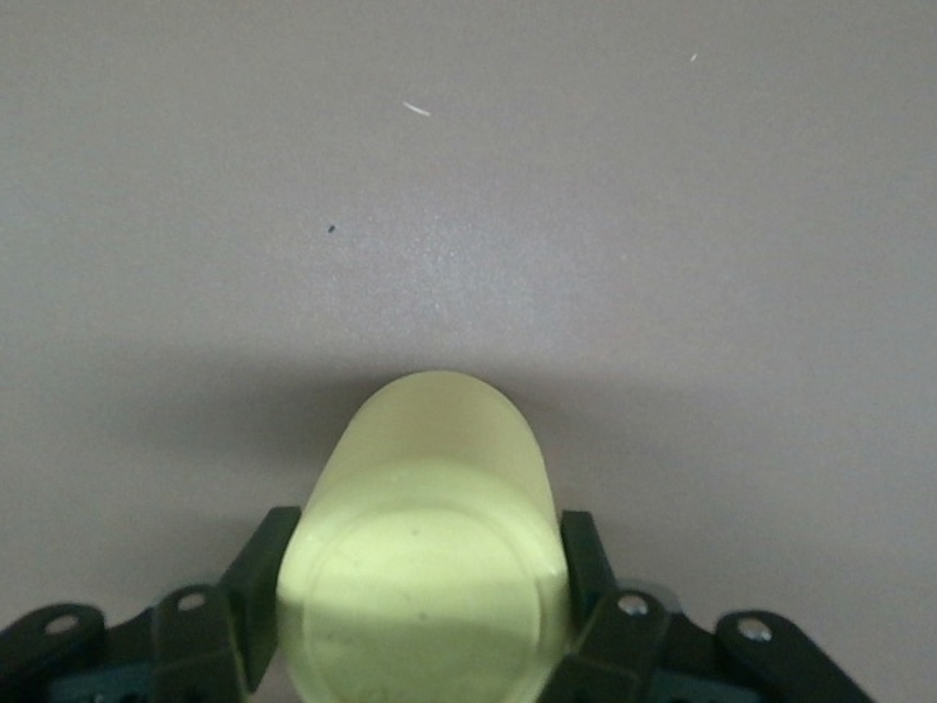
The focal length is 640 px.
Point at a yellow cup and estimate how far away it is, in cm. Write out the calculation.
Position in the image: (424, 580)
Edges: (292, 537), (558, 537)
Apparent size = 558 - 292 = 266 px
True size ≈ 5.2 cm
Distance from the camera = focal length · true size / apparent size = 640 · 5.2 / 266 = 12.5 cm
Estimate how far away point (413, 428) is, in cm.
14.7
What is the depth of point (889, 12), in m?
0.213
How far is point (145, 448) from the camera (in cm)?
19.7
